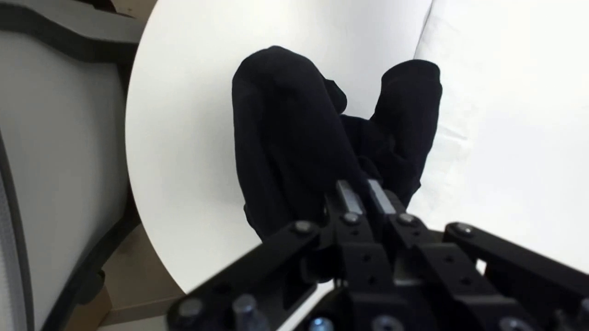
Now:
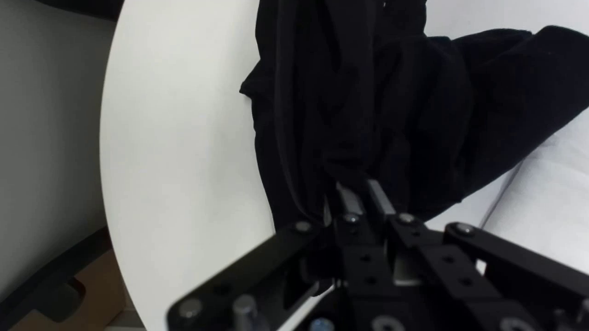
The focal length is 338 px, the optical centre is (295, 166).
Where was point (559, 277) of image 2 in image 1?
on the gripper
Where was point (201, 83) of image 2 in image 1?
[199, 107]
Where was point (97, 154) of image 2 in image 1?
[121, 166]
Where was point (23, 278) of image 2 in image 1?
[84, 261]
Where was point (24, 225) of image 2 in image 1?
[86, 220]
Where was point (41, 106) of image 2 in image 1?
[90, 137]
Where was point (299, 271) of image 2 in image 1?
on the gripper
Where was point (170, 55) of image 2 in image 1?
[175, 92]
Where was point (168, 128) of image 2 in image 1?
[180, 140]
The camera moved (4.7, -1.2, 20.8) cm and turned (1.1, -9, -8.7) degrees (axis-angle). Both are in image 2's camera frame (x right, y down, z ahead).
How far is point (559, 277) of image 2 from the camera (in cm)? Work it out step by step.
Same point in image 1: it moves with the camera, so can't triangulate
Depth: about 9.8 cm
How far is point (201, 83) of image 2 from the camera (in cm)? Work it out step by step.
Same point in image 1: (199, 107)
Lens distortion: small
Corrected for the turn = (199, 107) rotated by (-1.1, 9, 8.7) degrees = (263, 106)
Parallax in x = 263 - 201 = 62 px
Pixels from centre = 263 - 295 = -32 px
Depth = (focal length * move right - pixels from centre * move ahead) / parallax = (338 * 4.7 - (-32) * 20.8) / 62 = (1588.6 - (-665.6)) / 62 = 2254.2 / 62 = 36.4 cm
